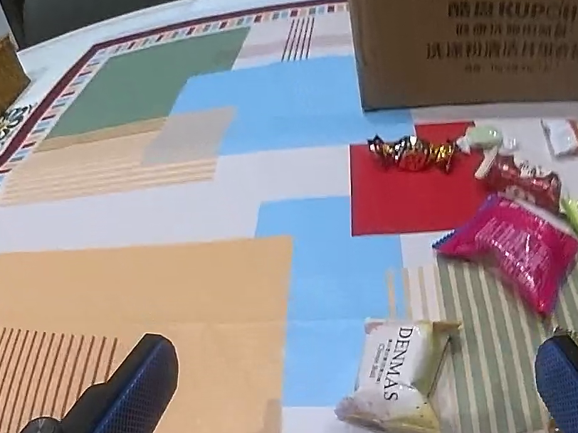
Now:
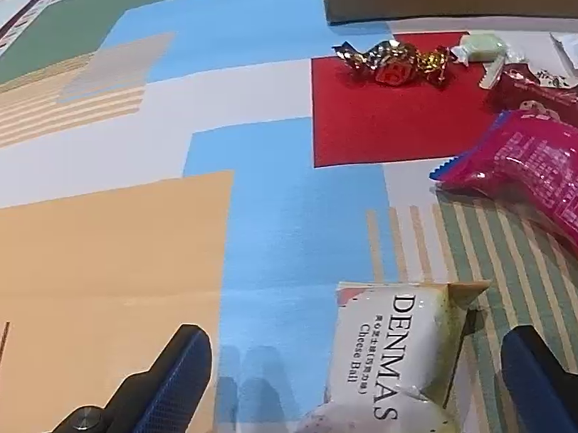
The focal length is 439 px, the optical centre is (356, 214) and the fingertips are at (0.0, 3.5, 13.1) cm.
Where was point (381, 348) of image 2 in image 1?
[390, 358]
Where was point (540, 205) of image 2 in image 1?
[505, 270]
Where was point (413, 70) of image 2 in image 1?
[427, 159]
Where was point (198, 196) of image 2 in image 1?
[267, 253]
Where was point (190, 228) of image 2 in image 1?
[261, 276]
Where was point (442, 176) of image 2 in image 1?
[441, 247]
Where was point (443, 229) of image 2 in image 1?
[439, 284]
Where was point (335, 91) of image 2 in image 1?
[368, 174]
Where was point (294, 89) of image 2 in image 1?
[337, 172]
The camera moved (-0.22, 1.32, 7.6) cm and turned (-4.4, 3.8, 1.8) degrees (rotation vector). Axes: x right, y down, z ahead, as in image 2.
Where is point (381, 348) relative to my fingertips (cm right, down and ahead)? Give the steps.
In image 1: (390, 358)
Lens distortion: too large to triangulate
Depth by eye ≈ 10.6 cm
Right of the camera ≈ 0.6 cm
Down from the camera ≈ 3.4 cm
From the fingertips = (right, down, depth) - fingertips = (0.6, 3.4, 10.6) - (0.0, 3.5, 13.1) = (0.6, -0.1, -2.5) cm
Between the fingers? yes
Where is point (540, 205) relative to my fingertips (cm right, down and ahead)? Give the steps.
In image 1: (505, 270)
Lens distortion: large, but it mostly cancels out here
With the camera's turn undone = (505, 270) rotated by (4.4, -3.8, -1.8) degrees = (473, 231)
Shift in x = 473 - 540 = -67 px
Pixels from centre = 473 - 356 = 117 px
Depth = (focal length × move right - pixels from centre × move ahead) / shift = (439 × (-0.22) - 117 × 7.6) / (-67) = (-96.58 - 889.2) / (-67) = -985.78 / (-67) = 14.7 cm
Right of the camera ≈ 6.6 cm
Down from the camera ≈ -0.3 cm
From the fingertips = (right, down, depth) - fingertips = (6.6, -0.3, 14.7) - (0.0, 3.5, 13.1) = (6.6, -3.8, 1.6) cm
Between the fingers? no
